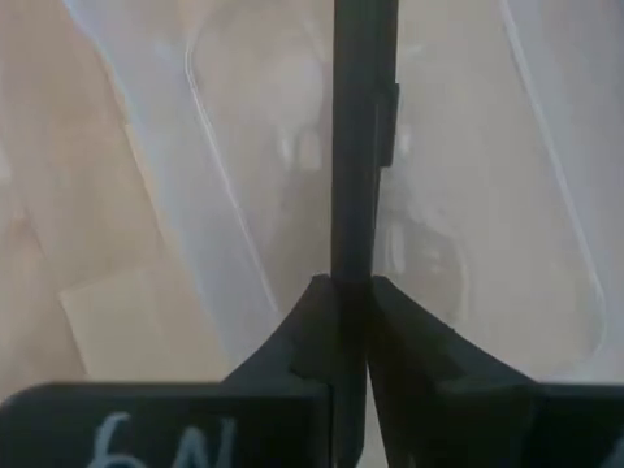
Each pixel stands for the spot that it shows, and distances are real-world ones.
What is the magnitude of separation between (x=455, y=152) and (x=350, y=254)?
0.09 meters

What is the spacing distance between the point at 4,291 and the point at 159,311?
6.3 centimetres

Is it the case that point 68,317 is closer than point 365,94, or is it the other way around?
point 365,94

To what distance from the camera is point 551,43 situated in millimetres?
163

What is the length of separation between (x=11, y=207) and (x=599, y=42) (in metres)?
0.24

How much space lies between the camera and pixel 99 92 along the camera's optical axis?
0.529ft

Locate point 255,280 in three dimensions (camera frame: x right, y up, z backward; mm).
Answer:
(-23, -18, -167)

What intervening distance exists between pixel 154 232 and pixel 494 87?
0.471ft

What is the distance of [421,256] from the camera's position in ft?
0.54

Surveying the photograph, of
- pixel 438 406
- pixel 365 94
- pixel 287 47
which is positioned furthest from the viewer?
pixel 287 47

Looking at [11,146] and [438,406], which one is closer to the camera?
[438,406]

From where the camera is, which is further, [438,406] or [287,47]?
[287,47]

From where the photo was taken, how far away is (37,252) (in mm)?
164

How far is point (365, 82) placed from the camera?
0.286ft

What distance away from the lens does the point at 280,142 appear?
163mm

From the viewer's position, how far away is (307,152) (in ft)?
0.54

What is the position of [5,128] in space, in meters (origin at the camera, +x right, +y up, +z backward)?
(-0.121, 0.042, -0.161)

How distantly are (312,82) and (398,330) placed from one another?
0.12 metres

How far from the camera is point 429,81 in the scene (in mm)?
163

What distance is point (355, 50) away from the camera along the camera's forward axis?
86mm

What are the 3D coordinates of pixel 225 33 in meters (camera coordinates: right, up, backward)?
(-0.033, 0.077, -0.160)

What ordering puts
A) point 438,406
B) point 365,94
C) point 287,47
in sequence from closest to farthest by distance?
point 438,406 < point 365,94 < point 287,47

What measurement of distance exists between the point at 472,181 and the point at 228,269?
101 mm
